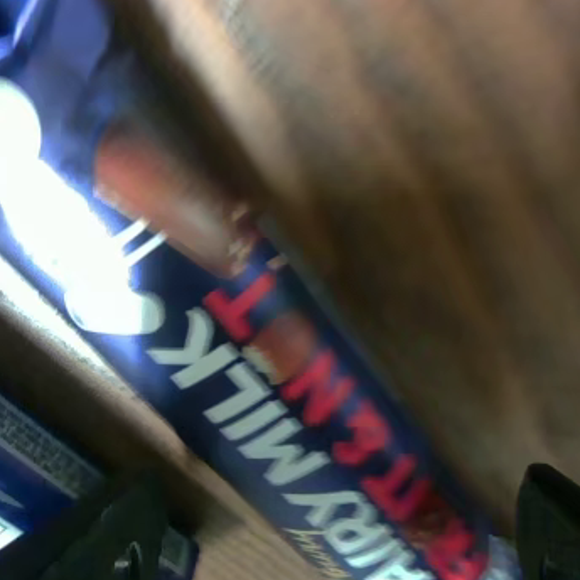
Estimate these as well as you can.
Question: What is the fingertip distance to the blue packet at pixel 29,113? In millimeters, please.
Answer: 72

